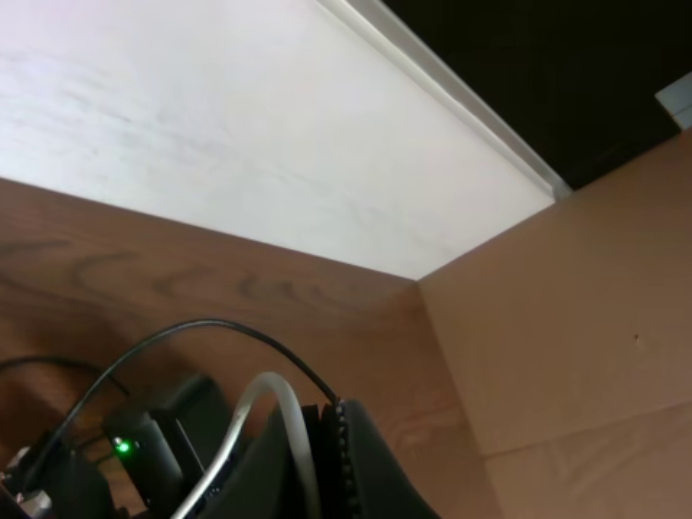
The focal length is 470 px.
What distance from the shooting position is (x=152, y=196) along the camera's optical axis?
58.5 cm

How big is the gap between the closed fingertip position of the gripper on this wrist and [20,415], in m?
0.421

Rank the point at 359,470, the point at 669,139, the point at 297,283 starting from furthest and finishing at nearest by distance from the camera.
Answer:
the point at 669,139, the point at 297,283, the point at 359,470

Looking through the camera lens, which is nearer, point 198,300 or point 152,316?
point 152,316

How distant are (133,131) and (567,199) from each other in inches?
32.20

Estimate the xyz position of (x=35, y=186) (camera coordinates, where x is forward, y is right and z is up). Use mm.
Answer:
(504, -349, 82)

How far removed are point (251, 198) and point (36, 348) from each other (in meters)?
0.326

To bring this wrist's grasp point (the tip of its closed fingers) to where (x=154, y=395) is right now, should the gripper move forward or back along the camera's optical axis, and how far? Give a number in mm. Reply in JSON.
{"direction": "forward", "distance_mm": 177}

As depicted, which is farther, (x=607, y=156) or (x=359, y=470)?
(x=607, y=156)

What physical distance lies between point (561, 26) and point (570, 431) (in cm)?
69.8

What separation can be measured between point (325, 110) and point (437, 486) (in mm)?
656

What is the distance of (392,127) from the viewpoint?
0.608 metres

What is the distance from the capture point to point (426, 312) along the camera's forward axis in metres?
1.110

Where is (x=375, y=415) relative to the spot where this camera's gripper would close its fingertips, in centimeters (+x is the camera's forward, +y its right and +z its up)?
(68.3, 5.5, -22.5)

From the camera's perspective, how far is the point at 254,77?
47.0 cm

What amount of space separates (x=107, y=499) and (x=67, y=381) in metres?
0.167

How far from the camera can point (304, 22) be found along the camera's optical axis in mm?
433

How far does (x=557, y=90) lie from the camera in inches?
30.78

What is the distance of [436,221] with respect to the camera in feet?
2.912

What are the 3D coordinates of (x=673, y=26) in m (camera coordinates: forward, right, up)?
(0.756, 0.512, 0.364)

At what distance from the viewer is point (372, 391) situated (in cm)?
80.8

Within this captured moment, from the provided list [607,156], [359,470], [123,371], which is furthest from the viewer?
[607,156]

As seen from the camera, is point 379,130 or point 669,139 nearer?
point 379,130

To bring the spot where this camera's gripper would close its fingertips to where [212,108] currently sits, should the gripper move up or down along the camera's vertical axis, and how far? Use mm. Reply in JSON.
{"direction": "up", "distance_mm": 194}

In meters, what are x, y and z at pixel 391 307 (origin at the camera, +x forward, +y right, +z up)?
(0.999, 0.095, -0.102)

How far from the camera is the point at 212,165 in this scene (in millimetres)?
568

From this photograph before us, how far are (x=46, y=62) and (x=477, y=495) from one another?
0.954 meters
